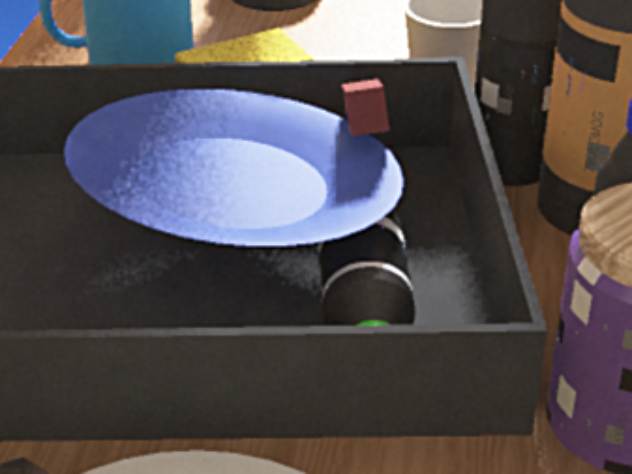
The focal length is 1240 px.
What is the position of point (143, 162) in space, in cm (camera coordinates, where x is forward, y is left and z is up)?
(79.5, 11.1, 4.8)

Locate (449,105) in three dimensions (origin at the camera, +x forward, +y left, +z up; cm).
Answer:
(91.1, -9.7, 9.6)

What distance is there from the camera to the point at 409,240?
32.89 inches

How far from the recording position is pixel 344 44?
42.18 inches

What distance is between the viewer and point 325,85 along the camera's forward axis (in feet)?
2.938

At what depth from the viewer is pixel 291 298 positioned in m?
0.784

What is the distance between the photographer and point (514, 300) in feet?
2.311

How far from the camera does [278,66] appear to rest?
88.5 cm

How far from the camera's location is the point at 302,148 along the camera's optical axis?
0.835 m

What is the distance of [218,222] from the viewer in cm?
74.0

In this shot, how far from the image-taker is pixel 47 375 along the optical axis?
0.657m

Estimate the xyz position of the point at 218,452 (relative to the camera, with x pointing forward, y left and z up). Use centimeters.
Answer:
(65.6, 5.1, -11.3)
